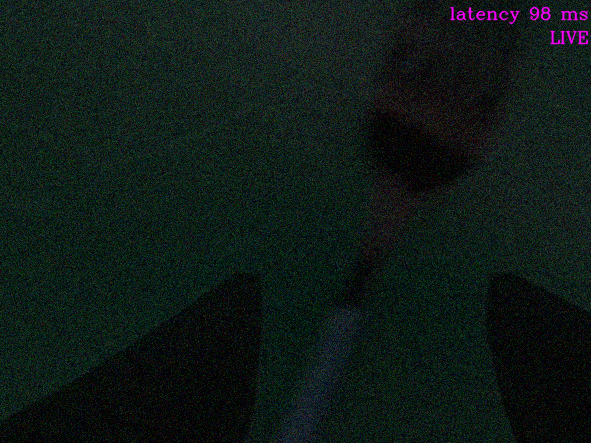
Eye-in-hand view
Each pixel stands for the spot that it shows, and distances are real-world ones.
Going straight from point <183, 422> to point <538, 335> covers 1.9 inches.
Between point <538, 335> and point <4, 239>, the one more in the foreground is point <538, 335>.
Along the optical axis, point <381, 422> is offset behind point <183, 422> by 3.4 inches.
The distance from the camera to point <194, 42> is 6.0 inches.
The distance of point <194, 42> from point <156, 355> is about 3.8 inches.
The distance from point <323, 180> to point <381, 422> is 2.3 inches.
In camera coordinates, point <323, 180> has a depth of 6.0 inches.
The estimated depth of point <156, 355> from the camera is 3.0 inches.
